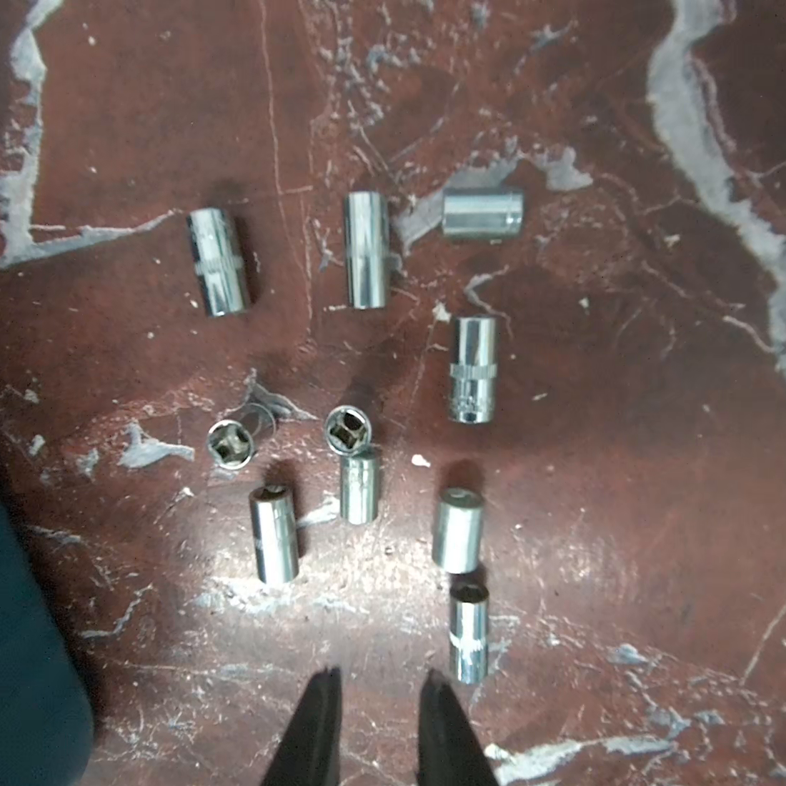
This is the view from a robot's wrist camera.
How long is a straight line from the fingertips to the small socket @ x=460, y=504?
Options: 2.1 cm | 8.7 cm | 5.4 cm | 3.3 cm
5.4 cm
